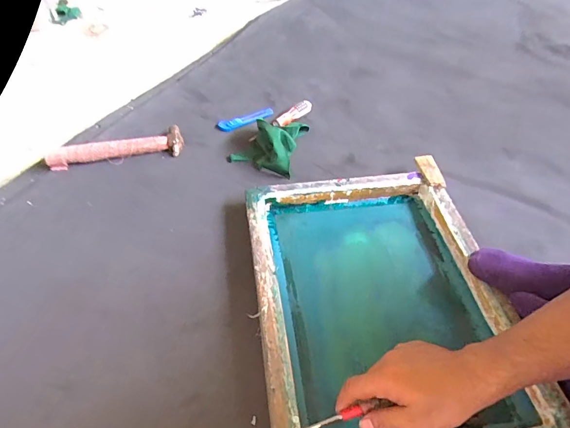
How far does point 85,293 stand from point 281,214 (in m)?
0.342

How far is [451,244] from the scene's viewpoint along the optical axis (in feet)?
2.031

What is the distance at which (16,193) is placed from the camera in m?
0.700

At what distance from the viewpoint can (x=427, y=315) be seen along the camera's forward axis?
565 millimetres

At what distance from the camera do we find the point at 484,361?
1.185 ft

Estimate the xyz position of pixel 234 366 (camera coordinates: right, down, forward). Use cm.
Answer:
(-7.3, 21.8, 53.7)

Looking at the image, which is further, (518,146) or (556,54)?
(556,54)

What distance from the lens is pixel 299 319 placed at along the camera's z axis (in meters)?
0.551

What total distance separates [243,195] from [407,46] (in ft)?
2.046

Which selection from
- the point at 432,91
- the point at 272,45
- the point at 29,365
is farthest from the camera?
the point at 272,45

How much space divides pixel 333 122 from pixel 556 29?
68.3cm

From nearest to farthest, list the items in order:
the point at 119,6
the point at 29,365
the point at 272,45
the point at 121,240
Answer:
the point at 29,365, the point at 121,240, the point at 272,45, the point at 119,6

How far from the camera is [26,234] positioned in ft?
2.157

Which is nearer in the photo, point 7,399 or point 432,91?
point 7,399

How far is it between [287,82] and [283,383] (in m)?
0.709

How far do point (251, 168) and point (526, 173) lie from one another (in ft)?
1.741

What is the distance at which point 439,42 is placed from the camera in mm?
970

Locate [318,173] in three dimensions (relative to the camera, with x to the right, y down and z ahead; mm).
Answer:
(67, -80, 745)

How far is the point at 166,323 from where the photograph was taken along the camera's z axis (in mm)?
563

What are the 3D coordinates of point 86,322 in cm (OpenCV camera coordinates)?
(-29.6, 16.2, 56.0)

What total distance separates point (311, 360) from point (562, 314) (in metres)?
0.295

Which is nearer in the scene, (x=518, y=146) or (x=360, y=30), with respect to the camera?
(x=518, y=146)

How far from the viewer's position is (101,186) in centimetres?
72.9
